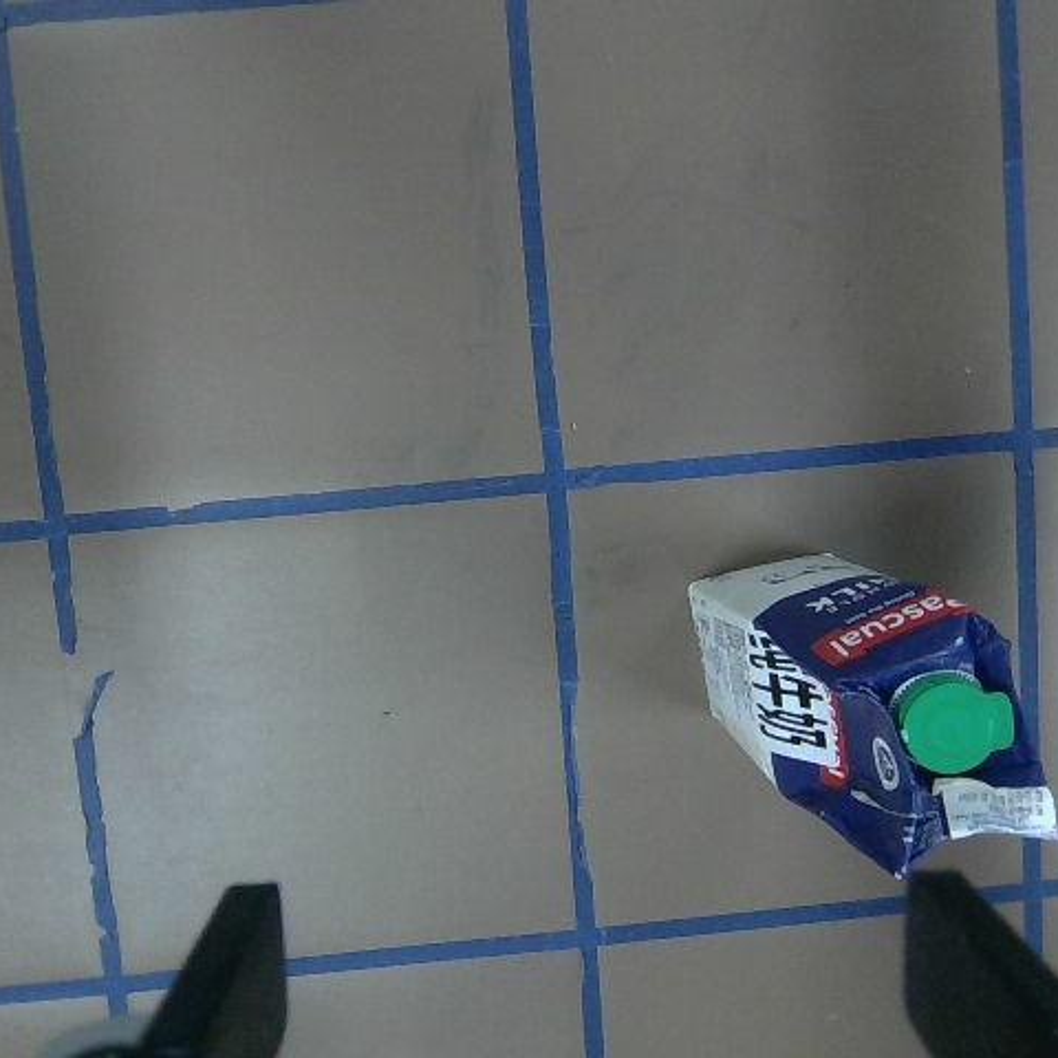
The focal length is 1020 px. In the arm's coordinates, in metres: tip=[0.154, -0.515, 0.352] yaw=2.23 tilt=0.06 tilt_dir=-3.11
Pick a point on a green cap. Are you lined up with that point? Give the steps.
Green cap: at (955, 721)
Spot straight below the gripper: (516, 611)
Offset right in the image ≈ 0.136 m
Offset up in the image ≈ -0.014 m
Image right, in the arm's axes = (cos(yaw), sin(yaw)) = (cos(2.23), sin(2.23)) = (-0.612, 0.790)
Image up, in the arm's axes = (-sin(yaw), cos(yaw)) = (-0.790, -0.612)
Move = offset right · image right + offset up · image up = 0.136 · (-0.612, 0.790) + (-0.014) · (-0.790, -0.612) = (-0.072, 0.116) m
New position = tip + move = (0.154, -0.515) + (-0.072, 0.116) = (0.082, -0.399) m
Length of the move = √((-0.072)² + 0.116²) = 0.137 m
Lined up (within 0.02 m)? 0.137 ≥ 0.02, so no
